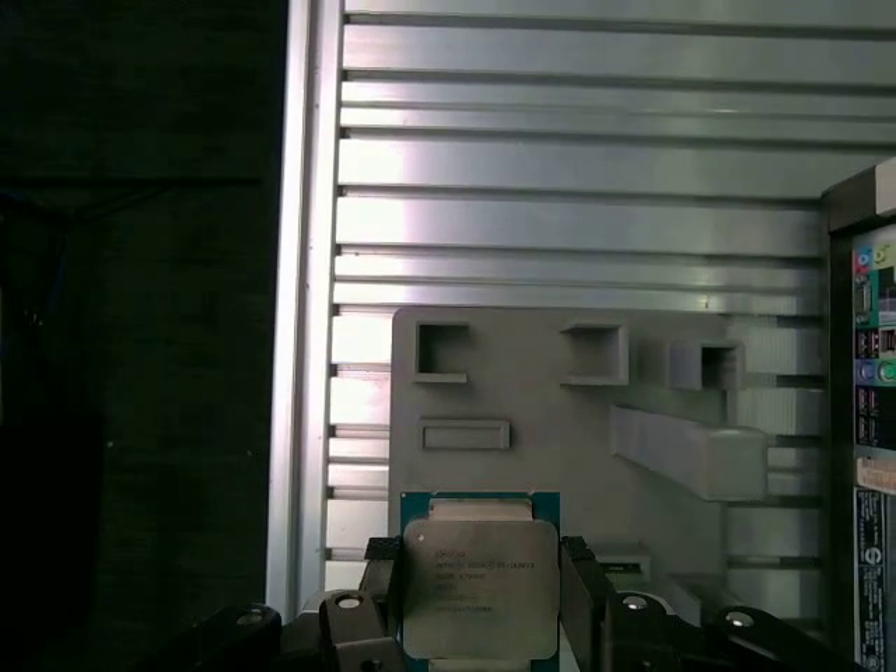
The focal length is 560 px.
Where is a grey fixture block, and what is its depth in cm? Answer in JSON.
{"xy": [720, 462], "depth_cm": 21.8}
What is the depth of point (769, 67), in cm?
37.5
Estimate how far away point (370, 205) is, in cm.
37.1
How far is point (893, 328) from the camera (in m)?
0.319
